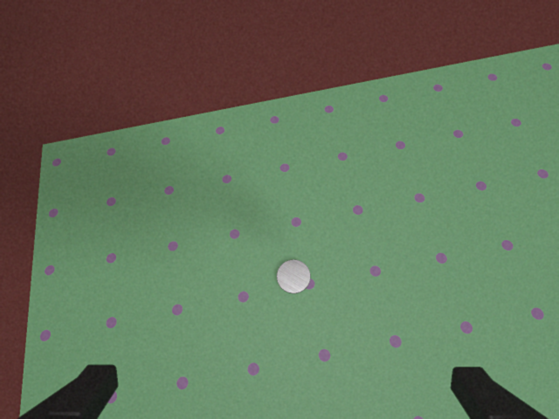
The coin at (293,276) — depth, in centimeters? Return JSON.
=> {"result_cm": 20.1}
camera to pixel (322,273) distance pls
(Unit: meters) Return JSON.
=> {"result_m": 0.202}
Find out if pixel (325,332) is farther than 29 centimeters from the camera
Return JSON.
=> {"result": false}
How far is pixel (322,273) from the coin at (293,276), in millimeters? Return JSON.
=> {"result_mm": 16}
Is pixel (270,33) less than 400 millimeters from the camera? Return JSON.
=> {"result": true}
